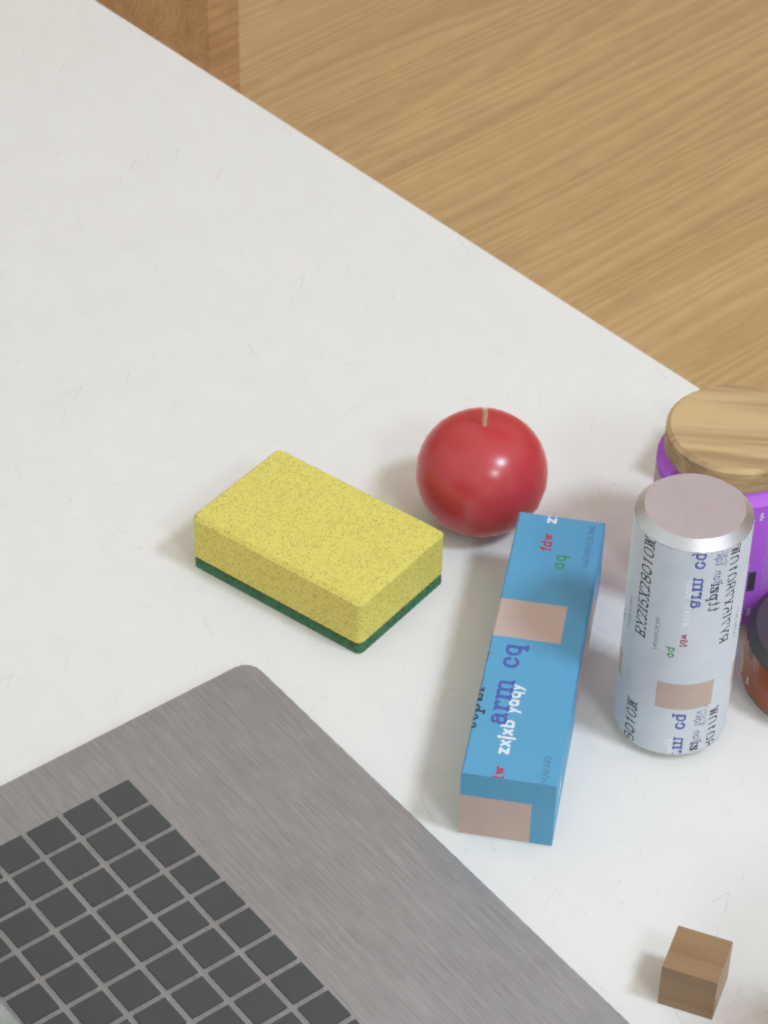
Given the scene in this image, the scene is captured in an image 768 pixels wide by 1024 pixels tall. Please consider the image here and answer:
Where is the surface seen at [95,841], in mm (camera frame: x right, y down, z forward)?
(-128, 146, 1178)

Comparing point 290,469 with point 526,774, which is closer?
point 526,774

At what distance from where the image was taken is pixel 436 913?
1151 mm

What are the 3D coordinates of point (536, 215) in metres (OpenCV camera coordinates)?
(0.170, -0.330, 2.954)

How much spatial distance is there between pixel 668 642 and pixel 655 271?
67.80 inches

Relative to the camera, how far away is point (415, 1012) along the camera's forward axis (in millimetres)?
1110

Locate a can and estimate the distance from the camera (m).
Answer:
(682, 612), 1.179 m

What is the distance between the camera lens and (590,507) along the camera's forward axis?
1378mm

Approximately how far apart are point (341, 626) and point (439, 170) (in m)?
1.792

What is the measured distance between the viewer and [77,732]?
1.248 meters

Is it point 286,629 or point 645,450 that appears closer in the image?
point 286,629

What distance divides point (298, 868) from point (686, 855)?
6.92 inches

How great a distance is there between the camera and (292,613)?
1.305m

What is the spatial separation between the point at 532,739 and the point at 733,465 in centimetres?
16.6

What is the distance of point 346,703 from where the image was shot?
1.265 metres

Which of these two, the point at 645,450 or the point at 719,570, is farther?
the point at 645,450

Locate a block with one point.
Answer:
(695,972)

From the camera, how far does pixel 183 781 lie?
120.8cm

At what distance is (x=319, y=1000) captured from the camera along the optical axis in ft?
3.651
